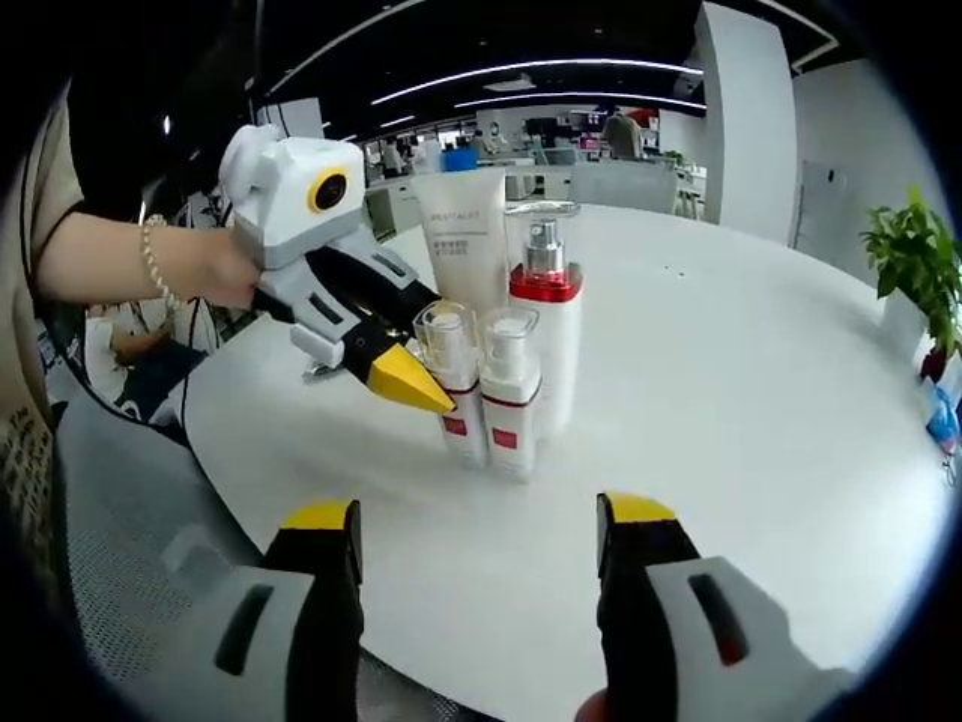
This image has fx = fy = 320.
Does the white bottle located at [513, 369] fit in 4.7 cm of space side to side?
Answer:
yes
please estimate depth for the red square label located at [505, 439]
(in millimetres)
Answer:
178 mm
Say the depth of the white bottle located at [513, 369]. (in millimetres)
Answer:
151 mm
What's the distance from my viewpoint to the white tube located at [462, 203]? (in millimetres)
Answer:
169 mm
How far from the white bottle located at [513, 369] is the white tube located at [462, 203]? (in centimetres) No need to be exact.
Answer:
10 cm
